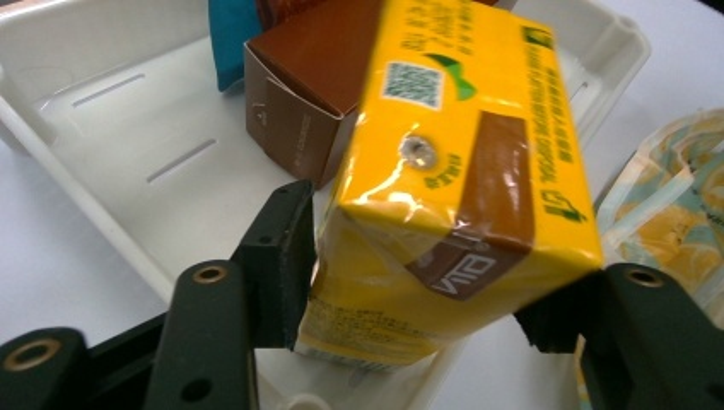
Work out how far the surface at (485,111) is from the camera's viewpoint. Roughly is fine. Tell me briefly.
The z-distance from the camera to the surface at (485,111) is 6 centimetres.

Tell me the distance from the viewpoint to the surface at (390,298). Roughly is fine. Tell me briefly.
The camera sees the surface at (390,298) at a depth of 7 centimetres.

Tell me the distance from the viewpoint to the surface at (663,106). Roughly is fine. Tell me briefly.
The z-distance from the camera to the surface at (663,106) is 28 centimetres.

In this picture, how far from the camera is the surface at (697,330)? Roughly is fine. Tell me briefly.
From the lens, the surface at (697,330) is about 5 centimetres away.

